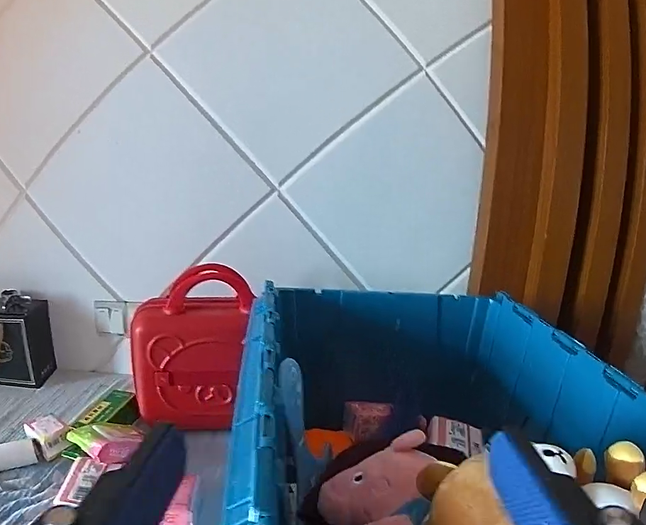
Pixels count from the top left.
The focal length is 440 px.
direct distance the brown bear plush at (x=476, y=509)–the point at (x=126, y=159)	89.5 cm
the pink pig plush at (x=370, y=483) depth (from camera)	35.0 cm
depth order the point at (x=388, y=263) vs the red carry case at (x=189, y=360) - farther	the point at (x=388, y=263)
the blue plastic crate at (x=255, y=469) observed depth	23.9 cm
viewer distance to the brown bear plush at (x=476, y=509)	22.1 cm
